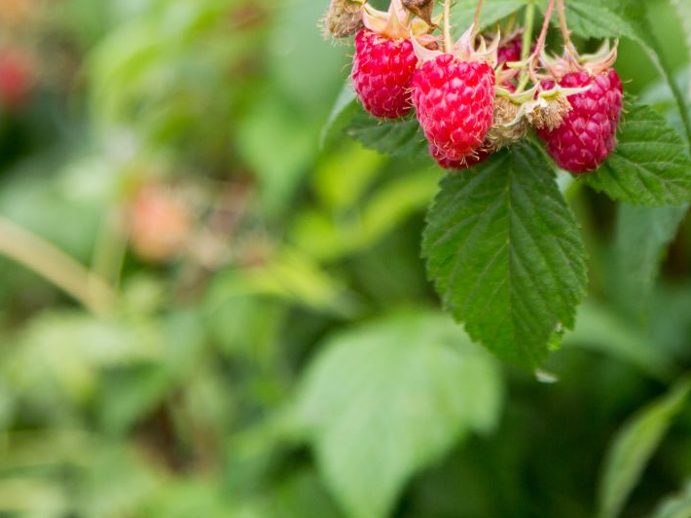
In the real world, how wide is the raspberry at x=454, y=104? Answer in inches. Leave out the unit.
0.6

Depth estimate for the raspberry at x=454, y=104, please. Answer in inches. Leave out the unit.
13.7

